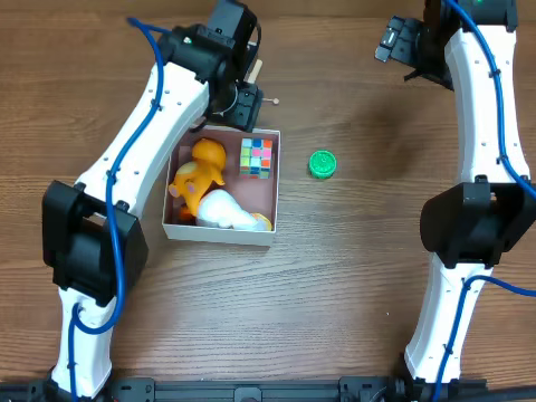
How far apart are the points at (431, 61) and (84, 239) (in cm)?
52.6
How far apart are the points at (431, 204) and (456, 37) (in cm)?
19.2
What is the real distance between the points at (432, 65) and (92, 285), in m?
0.554
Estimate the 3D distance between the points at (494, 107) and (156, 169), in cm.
36.5
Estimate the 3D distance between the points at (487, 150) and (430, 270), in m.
0.183
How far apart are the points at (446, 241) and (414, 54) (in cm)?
30.4
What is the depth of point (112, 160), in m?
0.503
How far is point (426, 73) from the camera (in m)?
0.759
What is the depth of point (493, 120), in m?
0.541
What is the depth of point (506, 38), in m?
0.561
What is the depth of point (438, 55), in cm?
68.5
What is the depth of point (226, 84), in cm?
61.0
